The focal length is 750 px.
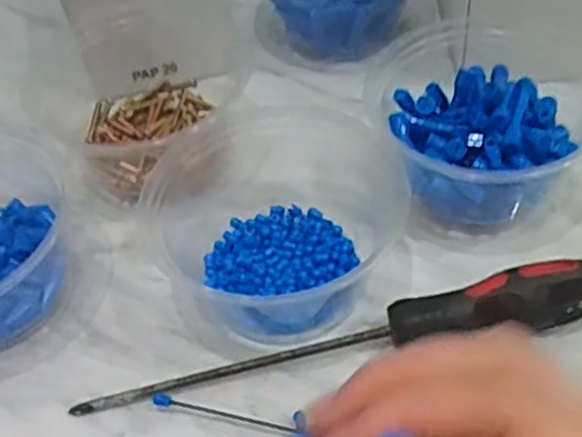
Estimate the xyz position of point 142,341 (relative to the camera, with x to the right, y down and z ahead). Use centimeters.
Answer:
(-7.1, 6.0, 35.9)

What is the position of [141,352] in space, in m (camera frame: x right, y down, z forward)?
(-0.071, 0.064, 0.356)

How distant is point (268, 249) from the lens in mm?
375

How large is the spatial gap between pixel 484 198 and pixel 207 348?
150 mm

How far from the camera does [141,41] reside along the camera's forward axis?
455mm

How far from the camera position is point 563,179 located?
40.0 centimetres

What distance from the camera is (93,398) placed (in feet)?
1.102

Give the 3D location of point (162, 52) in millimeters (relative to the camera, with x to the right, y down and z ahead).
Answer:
(-77, -99, 463)

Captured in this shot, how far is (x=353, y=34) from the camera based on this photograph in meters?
0.456

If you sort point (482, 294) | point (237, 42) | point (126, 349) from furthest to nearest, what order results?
point (237, 42), point (126, 349), point (482, 294)

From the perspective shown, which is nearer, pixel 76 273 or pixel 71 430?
pixel 71 430

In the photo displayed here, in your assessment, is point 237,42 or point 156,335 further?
point 237,42

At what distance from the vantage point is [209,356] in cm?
34.9

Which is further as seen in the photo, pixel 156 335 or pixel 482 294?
pixel 156 335

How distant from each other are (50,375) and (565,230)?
10.30 inches

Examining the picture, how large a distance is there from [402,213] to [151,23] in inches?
7.38

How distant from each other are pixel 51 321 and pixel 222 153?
126 mm

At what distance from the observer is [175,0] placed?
453 millimetres

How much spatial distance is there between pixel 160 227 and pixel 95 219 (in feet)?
0.129

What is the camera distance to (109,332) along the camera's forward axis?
36.4cm

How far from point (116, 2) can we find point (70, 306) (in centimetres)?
17.6

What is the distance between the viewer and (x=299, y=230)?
1.246 feet

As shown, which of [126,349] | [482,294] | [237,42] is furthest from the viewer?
[237,42]
